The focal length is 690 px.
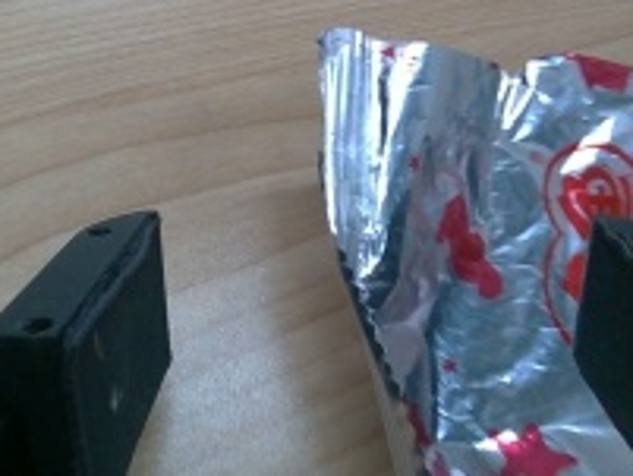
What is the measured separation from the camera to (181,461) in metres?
0.108

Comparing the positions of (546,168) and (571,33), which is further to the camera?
(571,33)

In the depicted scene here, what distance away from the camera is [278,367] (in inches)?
4.73

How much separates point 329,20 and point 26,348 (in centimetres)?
12.2

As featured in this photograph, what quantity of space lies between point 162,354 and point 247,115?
60 millimetres

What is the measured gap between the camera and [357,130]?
117mm

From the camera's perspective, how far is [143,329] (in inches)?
3.60

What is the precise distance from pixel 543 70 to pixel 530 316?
0.054m

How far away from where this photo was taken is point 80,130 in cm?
13.7

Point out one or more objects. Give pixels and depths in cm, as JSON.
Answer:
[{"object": "wrapper", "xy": [508, 342], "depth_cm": 12.7}]

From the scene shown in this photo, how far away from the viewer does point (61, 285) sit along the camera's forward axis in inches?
3.11

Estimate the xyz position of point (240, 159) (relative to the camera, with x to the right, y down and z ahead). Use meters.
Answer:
(-0.015, -0.016, 0.141)

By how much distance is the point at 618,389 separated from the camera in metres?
0.092

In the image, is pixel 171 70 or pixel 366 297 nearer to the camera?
pixel 366 297

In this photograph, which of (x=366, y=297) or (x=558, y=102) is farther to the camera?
(x=558, y=102)

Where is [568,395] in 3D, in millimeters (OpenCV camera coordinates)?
(47, 29, 124)

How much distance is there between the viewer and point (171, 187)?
5.30 inches

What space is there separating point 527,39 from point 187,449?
0.443ft
